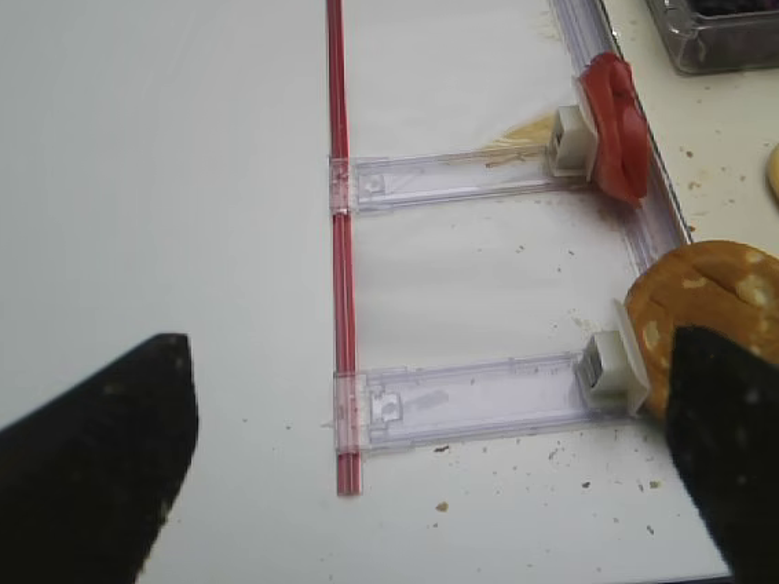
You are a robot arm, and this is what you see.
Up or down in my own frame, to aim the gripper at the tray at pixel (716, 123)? down
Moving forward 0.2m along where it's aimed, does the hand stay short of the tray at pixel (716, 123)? yes
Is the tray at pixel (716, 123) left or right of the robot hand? right
